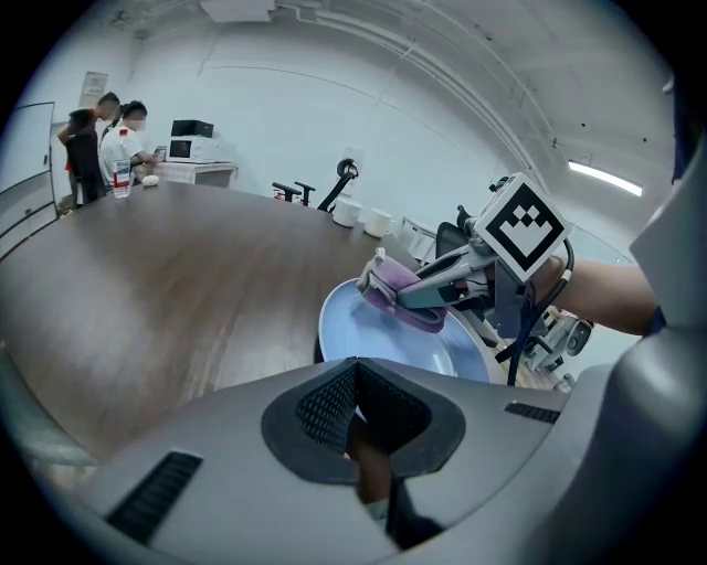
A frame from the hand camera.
Okay, the surface at (303, 146) versus the surface at (288, 312): which one's closer to the camera?
The surface at (288, 312)

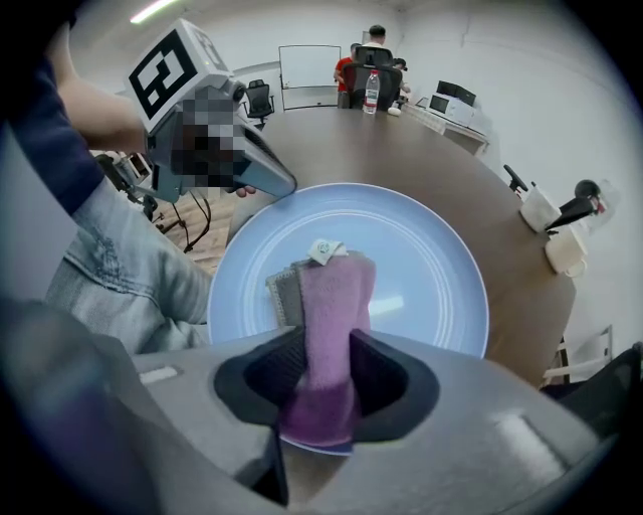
Okay, the surface at (283, 153) versus the surface at (298, 113): which one's closer to the camera?
The surface at (283, 153)

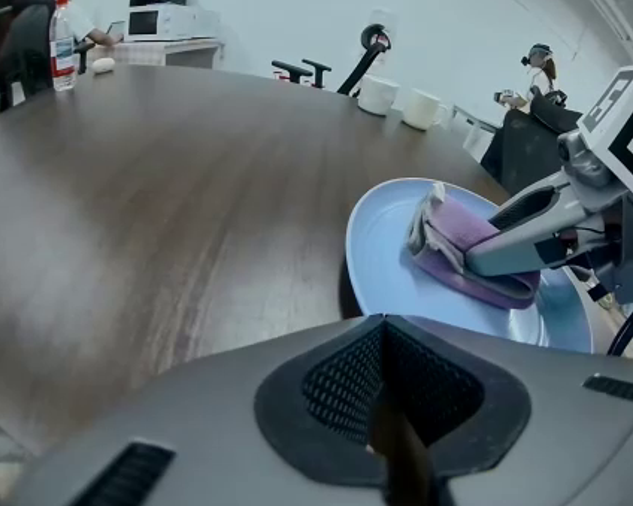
Okay, the surface at (266, 211) versus the surface at (539, 163): which one's closer to the camera?
The surface at (266, 211)

